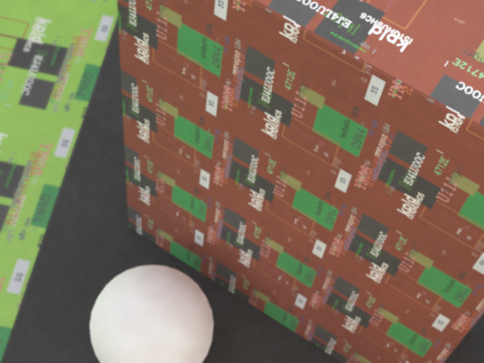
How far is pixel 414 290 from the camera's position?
375mm

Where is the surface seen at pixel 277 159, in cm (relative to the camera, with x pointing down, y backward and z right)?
(-0.8, -36.0, 1.4)

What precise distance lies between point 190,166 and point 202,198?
0.072 ft

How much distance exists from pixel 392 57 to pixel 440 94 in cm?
1.9

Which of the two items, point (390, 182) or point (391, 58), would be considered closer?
point (391, 58)

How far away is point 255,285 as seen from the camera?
0.46 meters

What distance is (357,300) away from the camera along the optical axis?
410 mm

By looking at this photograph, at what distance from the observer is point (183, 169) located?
1.349 ft

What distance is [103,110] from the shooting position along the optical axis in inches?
20.92

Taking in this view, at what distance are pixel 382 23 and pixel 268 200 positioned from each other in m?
0.11

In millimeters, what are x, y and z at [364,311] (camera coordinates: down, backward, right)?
(56, -414, 53)

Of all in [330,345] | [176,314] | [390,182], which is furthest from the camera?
[330,345]

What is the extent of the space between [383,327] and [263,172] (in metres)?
0.10

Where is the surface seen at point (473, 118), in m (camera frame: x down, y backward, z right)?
(-0.019, -0.281, 0.068)

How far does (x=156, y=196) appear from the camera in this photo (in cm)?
44.8

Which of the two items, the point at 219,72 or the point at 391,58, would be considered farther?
the point at 219,72

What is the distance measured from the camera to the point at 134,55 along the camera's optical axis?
363 millimetres

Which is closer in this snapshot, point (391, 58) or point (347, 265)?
point (391, 58)

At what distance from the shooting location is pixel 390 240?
1.171ft

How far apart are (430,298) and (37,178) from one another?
0.93 metres

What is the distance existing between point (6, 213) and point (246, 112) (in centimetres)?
91.9

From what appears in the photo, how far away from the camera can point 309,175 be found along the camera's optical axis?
355 mm

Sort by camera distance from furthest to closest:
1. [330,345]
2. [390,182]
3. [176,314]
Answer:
[330,345] > [176,314] > [390,182]
